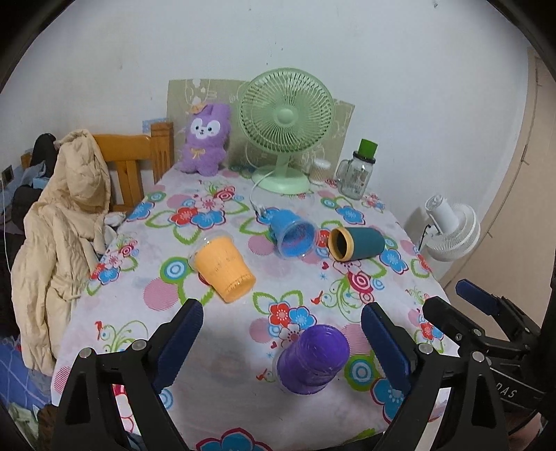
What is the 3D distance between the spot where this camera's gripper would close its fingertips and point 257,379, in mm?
155

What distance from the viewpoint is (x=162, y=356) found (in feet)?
0.210

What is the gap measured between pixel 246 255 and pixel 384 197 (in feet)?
2.238

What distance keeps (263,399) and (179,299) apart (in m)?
0.178

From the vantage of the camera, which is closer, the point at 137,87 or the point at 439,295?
the point at 439,295

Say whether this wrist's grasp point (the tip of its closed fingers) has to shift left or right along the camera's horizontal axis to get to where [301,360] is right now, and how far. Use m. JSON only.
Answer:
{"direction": "right", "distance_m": 0.019}

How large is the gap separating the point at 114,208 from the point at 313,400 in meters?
0.911

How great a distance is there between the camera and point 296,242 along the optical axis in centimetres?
41.1

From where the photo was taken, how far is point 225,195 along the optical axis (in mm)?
514

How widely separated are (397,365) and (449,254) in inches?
34.11

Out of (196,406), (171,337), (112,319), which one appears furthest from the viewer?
(112,319)

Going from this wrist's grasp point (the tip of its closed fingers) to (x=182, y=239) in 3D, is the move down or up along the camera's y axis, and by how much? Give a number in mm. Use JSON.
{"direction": "up", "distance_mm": 40}

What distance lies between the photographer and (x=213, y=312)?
0.896 feet

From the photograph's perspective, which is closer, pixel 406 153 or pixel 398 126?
pixel 398 126

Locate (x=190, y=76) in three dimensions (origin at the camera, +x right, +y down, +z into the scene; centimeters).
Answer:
(-27.3, -50.7, 46.1)

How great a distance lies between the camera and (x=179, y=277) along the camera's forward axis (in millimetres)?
305

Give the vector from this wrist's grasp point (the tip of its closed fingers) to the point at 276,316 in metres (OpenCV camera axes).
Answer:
(-0.005, 0.070, 0.157)

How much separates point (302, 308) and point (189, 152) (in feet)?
1.705

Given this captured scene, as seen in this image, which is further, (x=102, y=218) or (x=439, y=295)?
(x=102, y=218)

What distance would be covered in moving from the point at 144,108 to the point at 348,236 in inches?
28.55

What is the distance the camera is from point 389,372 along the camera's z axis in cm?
7.2

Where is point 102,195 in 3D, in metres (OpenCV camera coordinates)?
(-0.649, -0.171, 0.565)

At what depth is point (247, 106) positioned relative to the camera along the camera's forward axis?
0.405 m

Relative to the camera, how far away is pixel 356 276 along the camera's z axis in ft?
1.230

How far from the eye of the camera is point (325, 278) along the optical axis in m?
0.360

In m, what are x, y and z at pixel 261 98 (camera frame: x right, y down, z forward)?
(-0.040, -0.312, 0.387)

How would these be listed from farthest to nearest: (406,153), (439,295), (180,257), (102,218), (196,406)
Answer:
(406,153), (102,218), (439,295), (180,257), (196,406)
